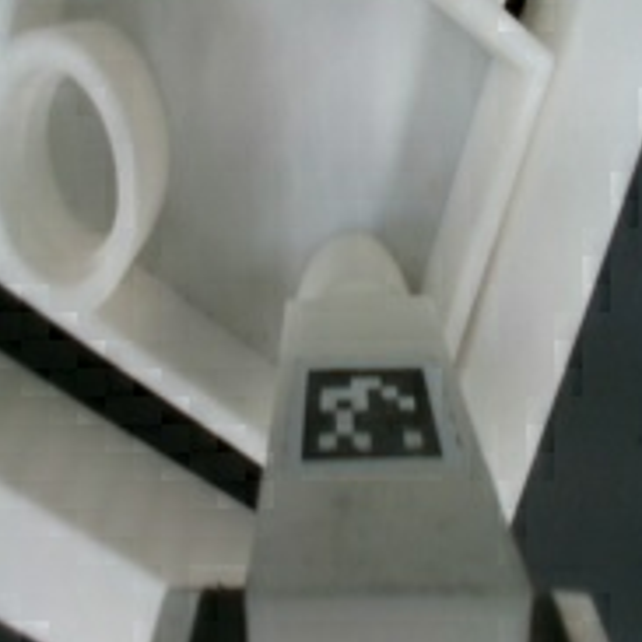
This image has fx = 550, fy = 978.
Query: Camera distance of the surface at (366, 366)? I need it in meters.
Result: approx. 0.090m
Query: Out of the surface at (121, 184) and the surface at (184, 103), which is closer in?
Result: the surface at (121, 184)
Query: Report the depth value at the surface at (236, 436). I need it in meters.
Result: approx. 0.126m
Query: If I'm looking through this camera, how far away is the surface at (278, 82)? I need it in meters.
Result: approx. 0.135m
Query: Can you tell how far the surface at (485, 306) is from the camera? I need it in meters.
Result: approx. 0.117m
